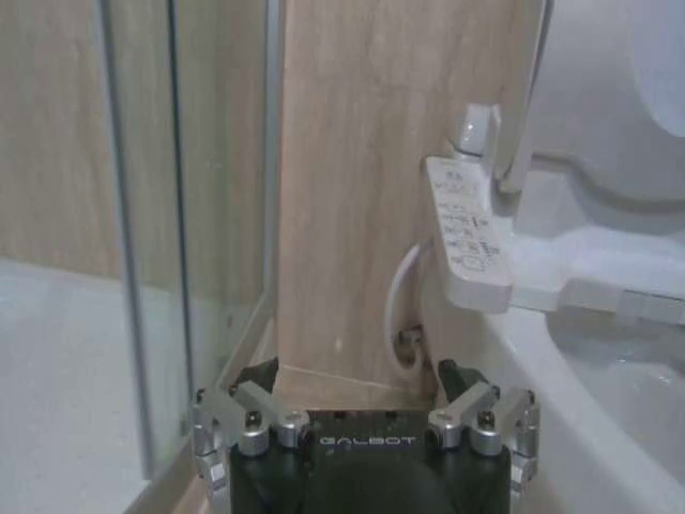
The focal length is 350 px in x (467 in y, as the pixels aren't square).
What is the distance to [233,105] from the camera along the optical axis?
2.105 feet

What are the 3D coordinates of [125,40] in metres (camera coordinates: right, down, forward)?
(-0.222, -0.168, 0.352)

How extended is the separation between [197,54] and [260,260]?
1.268 feet

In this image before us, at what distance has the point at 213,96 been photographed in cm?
55.8

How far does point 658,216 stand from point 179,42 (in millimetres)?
630

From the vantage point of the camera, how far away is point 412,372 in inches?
33.51

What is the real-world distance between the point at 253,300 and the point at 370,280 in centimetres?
27.8

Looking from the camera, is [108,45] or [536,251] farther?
[536,251]

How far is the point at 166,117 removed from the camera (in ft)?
1.44

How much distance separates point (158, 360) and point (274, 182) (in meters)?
0.39

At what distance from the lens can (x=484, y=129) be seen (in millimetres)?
578

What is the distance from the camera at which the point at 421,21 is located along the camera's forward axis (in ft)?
2.29

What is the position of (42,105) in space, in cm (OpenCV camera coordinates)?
(-71.8, -27.5, 82.3)

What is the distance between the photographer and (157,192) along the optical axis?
0.44 meters

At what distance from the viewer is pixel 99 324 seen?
0.76 meters

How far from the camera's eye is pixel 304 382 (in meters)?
0.88

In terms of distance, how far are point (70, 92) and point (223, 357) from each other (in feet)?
2.02

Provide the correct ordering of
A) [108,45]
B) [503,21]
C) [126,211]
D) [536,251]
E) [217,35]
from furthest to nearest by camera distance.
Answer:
[503,21] > [217,35] > [536,251] > [126,211] > [108,45]

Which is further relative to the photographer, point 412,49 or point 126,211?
point 412,49

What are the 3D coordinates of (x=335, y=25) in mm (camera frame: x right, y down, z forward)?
(-17, -362, 711)

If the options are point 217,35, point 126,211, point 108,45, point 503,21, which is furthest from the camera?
point 503,21

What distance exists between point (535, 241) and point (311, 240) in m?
0.47

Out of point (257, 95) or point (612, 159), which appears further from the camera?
point (257, 95)
